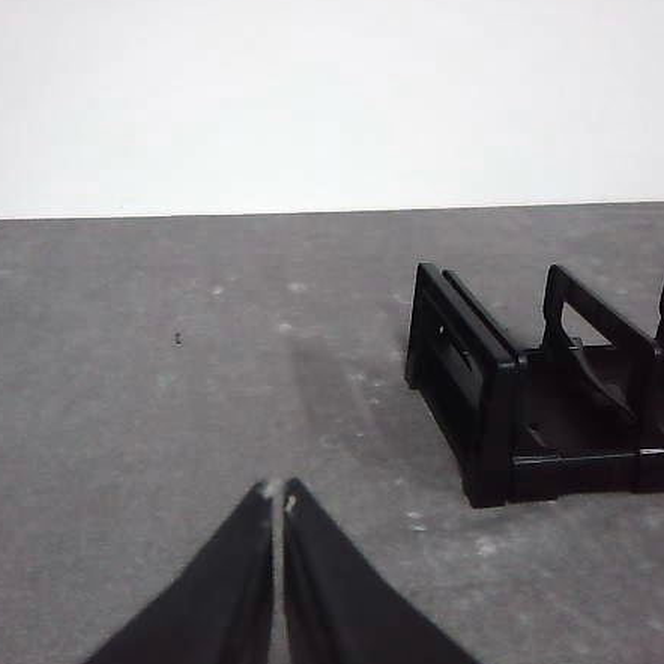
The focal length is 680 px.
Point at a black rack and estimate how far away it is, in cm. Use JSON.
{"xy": [639, 412], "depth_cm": 33.2}
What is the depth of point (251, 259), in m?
0.618
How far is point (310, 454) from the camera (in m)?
0.363
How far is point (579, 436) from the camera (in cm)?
37.5
